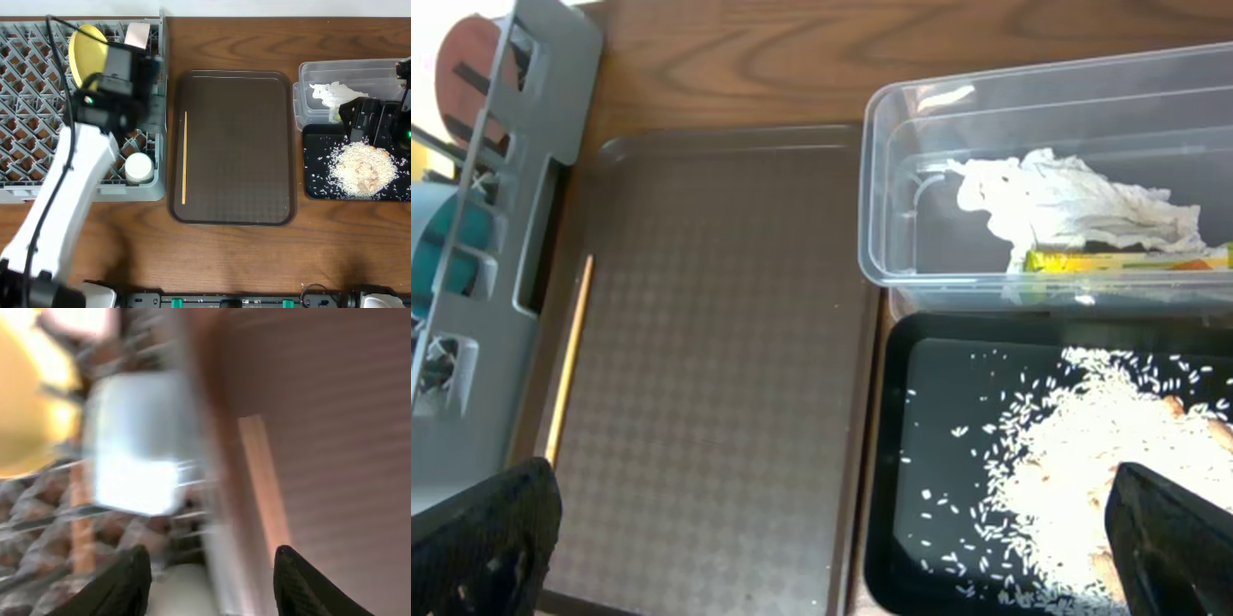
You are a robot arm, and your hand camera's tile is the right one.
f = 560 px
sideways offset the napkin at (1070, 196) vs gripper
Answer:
That's 16.4 centimeters to the right.
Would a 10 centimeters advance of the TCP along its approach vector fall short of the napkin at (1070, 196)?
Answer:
Yes
